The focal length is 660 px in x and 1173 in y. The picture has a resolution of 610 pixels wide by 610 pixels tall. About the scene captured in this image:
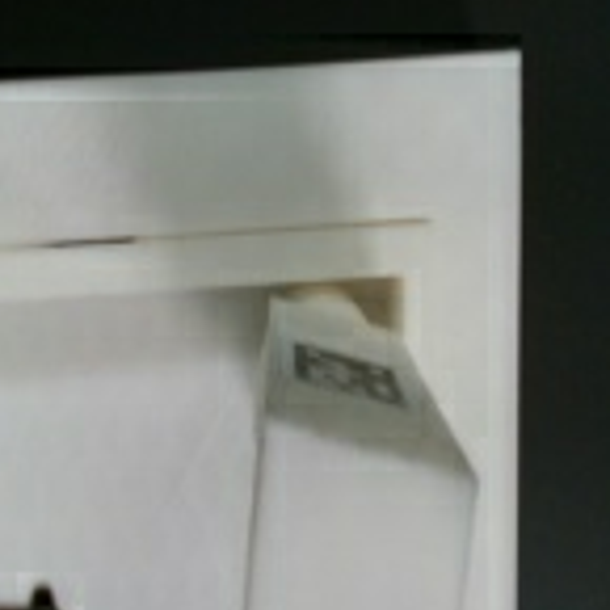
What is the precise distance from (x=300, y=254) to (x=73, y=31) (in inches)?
2.79

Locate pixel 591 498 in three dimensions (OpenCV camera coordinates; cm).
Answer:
(8.0, 3.1, 18.9)

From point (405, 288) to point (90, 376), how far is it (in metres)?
0.09

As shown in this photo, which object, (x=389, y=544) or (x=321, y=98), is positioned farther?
(x=321, y=98)

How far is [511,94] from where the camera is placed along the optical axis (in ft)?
0.49

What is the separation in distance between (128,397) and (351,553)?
0.10 m

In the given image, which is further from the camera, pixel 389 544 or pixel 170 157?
pixel 170 157

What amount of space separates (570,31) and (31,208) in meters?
0.14

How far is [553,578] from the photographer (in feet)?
0.62

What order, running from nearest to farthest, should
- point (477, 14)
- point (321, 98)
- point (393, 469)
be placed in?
point (393, 469)
point (321, 98)
point (477, 14)

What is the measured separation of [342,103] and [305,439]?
0.07 m

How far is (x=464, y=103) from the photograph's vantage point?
0.15 meters

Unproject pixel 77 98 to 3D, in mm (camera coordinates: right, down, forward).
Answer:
(-50, -26, 146)

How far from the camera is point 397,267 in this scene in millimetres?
152

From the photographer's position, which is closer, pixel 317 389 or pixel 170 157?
pixel 317 389

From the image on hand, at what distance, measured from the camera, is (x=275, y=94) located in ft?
0.48

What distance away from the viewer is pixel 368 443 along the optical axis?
92 mm

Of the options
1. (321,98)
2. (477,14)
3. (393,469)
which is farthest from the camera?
(477,14)

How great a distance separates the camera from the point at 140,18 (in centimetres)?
17.2

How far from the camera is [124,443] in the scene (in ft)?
0.59

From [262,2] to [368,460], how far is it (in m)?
0.10

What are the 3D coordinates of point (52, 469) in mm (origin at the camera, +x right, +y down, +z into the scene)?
(-68, 25, 179)

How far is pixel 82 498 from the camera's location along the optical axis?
18.0cm
